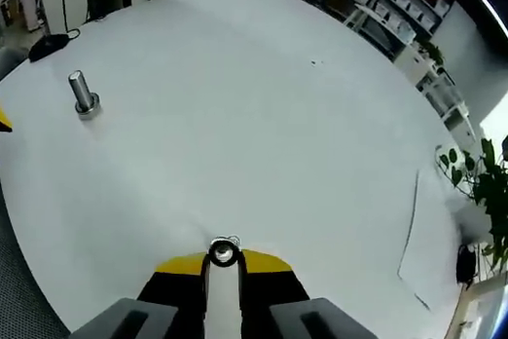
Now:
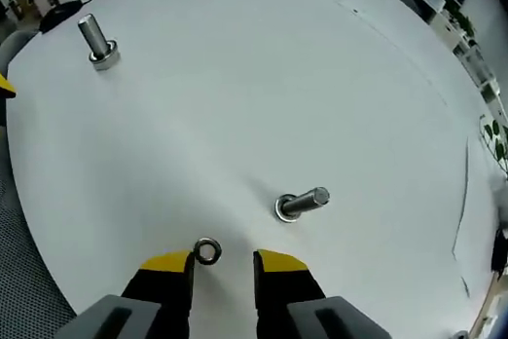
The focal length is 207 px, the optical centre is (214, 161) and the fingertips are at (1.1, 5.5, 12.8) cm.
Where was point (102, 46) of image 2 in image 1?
[87, 100]
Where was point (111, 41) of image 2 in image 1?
[94, 94]
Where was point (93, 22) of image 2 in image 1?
[82, 79]
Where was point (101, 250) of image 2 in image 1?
[88, 274]
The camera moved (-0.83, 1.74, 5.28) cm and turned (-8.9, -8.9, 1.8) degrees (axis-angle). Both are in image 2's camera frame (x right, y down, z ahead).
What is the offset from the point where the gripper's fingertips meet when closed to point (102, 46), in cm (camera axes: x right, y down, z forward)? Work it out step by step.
In image 1: (87, 100)
Lens distortion: too large to triangulate
Estimated depth: about 17.3 cm
Right of the camera: about -12.1 cm
Down from the camera: about -12.5 cm
Offset = (right, down, depth) - fingertips = (-12.1, -12.5, 17.3) - (1.1, 5.5, 12.8) = (-13.2, -18.0, 4.5) cm
Between the fingers? no
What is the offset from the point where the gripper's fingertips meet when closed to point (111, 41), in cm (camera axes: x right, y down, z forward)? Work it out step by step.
In image 1: (94, 94)
Lens distortion: too large to triangulate
Estimated depth: about 18.8 cm
Right of the camera: about -12.0 cm
Down from the camera: about -14.0 cm
Offset = (right, down, depth) - fingertips = (-12.0, -14.0, 18.8) - (1.1, 5.5, 12.8) = (-13.1, -19.5, 6.0) cm
Between the fingers? no
